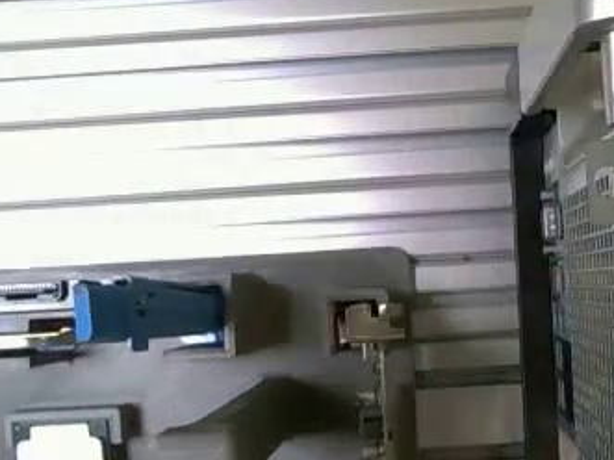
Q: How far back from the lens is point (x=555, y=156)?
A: It's roughly 31.4 centimeters from the lens.
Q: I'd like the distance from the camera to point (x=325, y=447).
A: It's about 35.2 centimeters away.
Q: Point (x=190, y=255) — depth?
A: Depth: 38.0 centimeters.
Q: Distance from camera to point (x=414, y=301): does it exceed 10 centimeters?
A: yep
